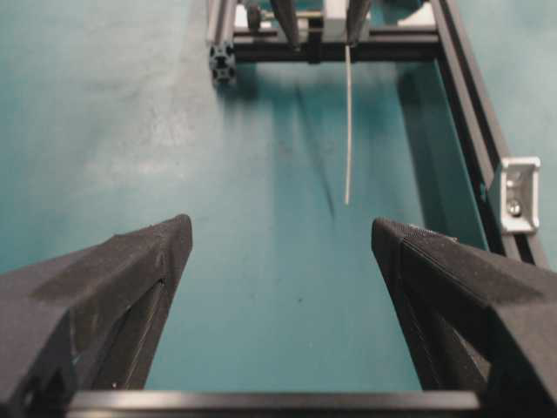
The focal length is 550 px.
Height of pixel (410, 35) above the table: 3 centimetres.
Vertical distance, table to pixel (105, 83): 0 centimetres.
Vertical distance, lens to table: 26 centimetres.
